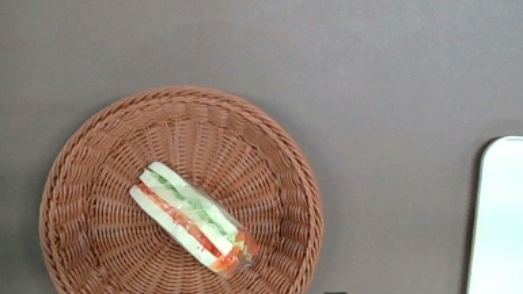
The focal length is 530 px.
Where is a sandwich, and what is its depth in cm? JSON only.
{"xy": [193, 221], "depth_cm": 50.1}
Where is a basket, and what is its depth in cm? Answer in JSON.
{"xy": [109, 281], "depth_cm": 58.6}
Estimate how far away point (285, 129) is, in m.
0.601
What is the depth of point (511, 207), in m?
0.626
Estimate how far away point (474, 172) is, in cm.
62.0
